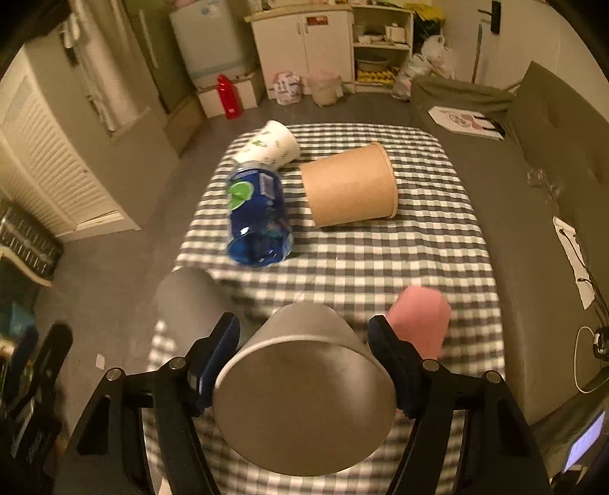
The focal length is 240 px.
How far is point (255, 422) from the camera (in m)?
0.076
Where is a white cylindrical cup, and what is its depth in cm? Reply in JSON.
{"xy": [273, 146], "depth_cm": 28.9}
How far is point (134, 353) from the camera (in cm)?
71.8
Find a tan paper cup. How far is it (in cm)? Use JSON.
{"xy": [347, 186], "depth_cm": 21.3}
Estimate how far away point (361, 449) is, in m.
0.068
